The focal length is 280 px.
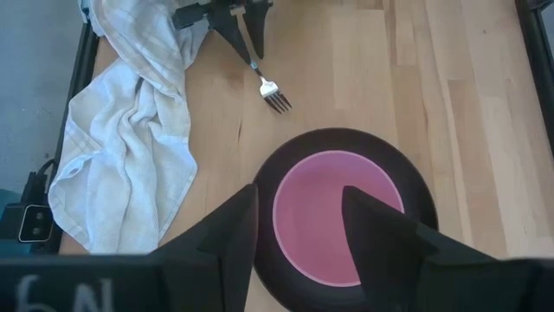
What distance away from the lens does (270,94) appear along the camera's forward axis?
0.436 m

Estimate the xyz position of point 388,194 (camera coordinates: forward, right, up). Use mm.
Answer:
(331, 131, -45)

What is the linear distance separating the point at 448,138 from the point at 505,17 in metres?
0.262

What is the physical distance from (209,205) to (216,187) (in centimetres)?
2.7

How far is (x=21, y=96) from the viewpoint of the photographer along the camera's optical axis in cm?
42.0

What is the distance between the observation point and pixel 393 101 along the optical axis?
44.3cm

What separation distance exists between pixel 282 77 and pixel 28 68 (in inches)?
15.56

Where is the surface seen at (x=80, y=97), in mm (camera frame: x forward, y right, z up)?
(410, -289, 86)

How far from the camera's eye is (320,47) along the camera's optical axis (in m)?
0.463

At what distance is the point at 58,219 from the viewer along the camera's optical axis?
1.170 feet

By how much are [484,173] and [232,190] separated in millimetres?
376

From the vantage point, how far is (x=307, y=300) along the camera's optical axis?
1.111 ft

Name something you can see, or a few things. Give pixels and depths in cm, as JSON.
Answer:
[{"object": "black plate", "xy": [407, 177], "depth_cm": 38.0}, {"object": "pink bowl", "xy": [333, 212], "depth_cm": 37.9}]

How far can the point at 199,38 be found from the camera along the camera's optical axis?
17.46 inches

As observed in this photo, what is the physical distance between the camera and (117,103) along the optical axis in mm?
394

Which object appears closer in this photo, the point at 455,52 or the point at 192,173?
the point at 192,173

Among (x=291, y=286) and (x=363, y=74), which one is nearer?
(x=291, y=286)

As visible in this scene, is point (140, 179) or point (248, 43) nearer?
point (140, 179)
